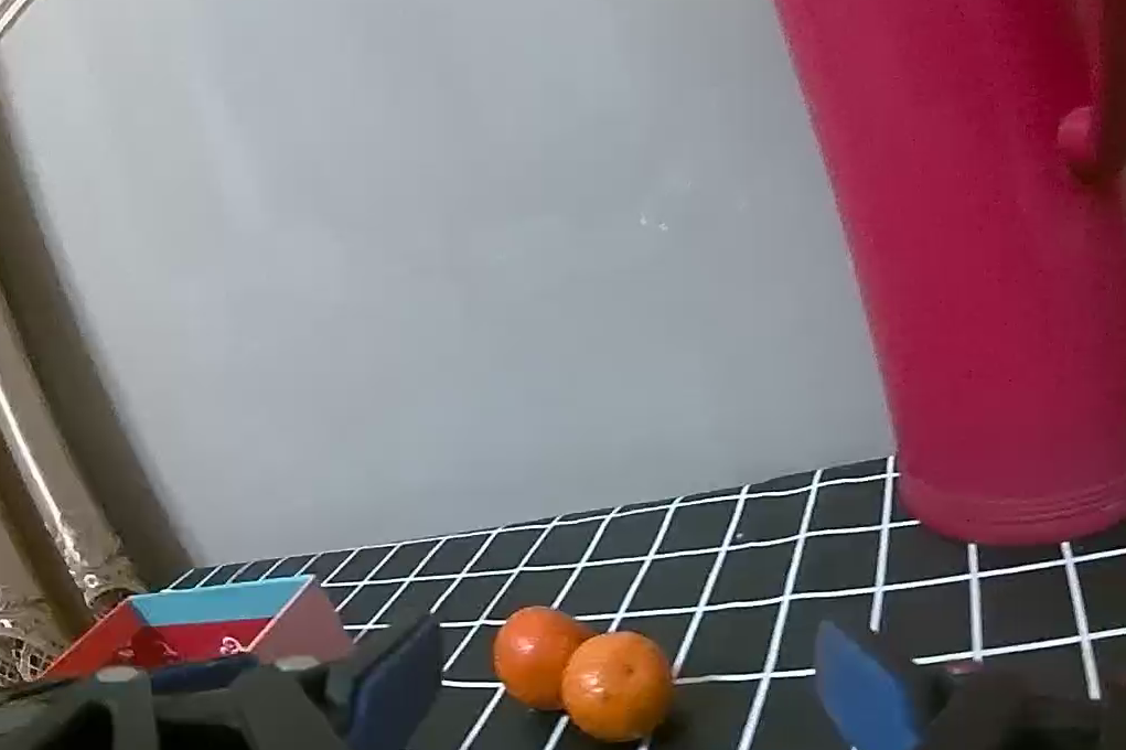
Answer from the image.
The width across the orange at (620, 676) works out to 3.9 cm.
